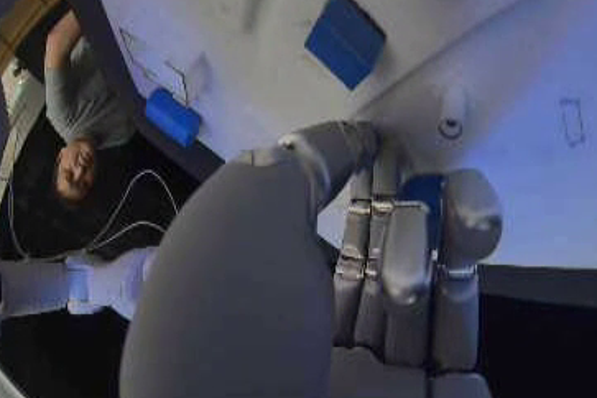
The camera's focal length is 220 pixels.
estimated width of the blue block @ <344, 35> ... 2 cm.
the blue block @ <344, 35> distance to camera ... 6 cm.
